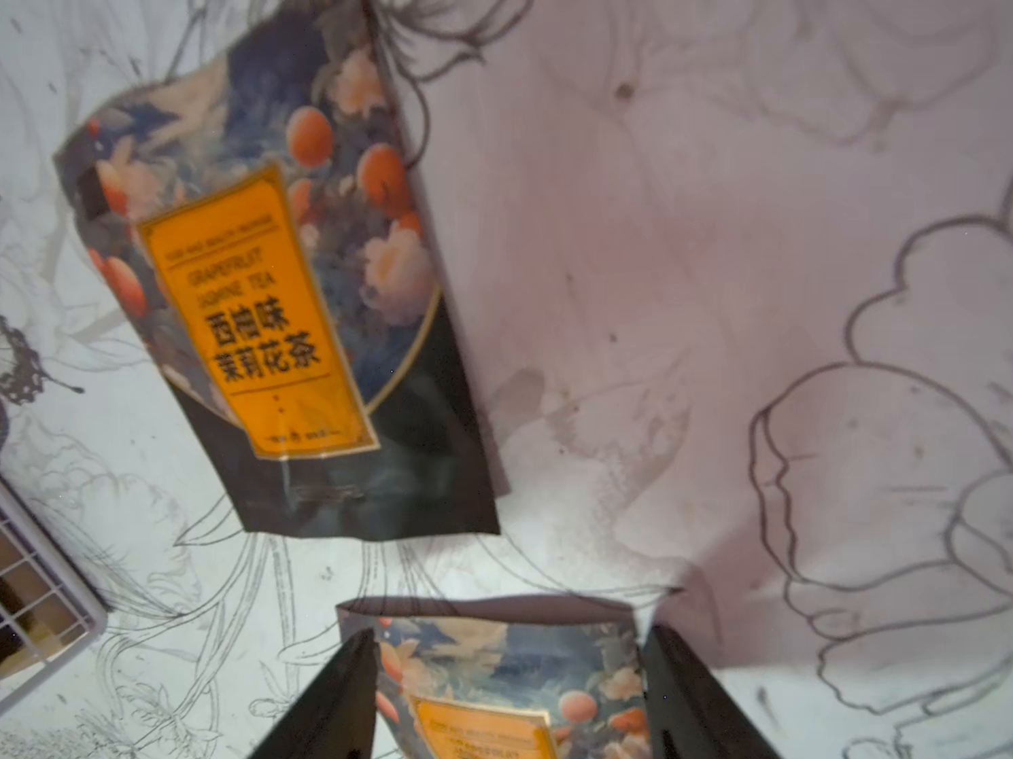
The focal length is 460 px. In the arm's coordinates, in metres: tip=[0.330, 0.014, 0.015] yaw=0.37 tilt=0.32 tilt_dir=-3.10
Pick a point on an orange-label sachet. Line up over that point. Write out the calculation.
Orange-label sachet: pixel (506, 719)
Where the gripper would land: (524, 628)
Offset right in the picture ≈ -0.004 m
Offset up in the picture ≈ -0.027 m
Picture right, in the arm's axes = (cos(yaw), sin(yaw)) = (cos(0.37), sin(0.37)) = (0.932, 0.362)
Picture up, in the arm's axes = (-sin(yaw), cos(yaw)) = (-0.362, 0.932)
Move = offset right · picture right + offset up · picture up = -0.004 · (0.932, 0.362) + (-0.027) · (-0.362, 0.932) = (0.006, -0.027) m
Target = tip + move = (0.330, 0.014) + (0.006, -0.027) = (0.336, -0.013) m
Length of the move = √(0.006² + (-0.027)²) = 0.028 m
Lined up before the move (within 0.02 m)? 0.028 ≥ 0.02, so no
